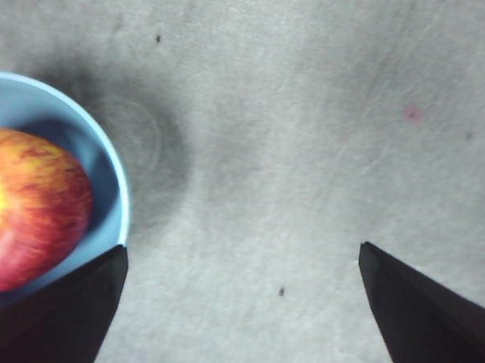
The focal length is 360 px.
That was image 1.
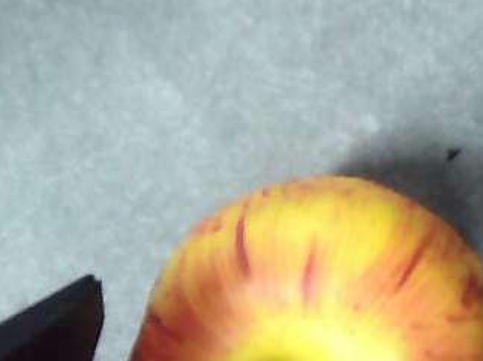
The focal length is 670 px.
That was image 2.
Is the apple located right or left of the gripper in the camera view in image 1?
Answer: left
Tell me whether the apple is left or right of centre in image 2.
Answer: right
